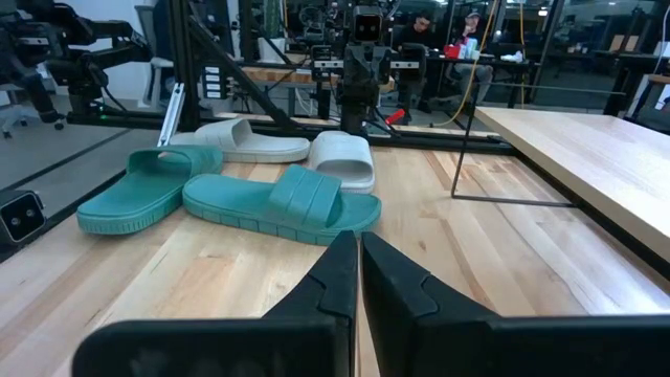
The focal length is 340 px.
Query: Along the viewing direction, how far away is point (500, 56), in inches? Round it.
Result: 162
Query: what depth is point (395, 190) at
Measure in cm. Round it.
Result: 56
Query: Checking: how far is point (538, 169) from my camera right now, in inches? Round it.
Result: 27
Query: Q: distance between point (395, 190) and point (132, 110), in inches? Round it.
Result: 26
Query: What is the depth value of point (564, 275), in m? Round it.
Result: 0.38
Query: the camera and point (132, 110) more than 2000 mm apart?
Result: No
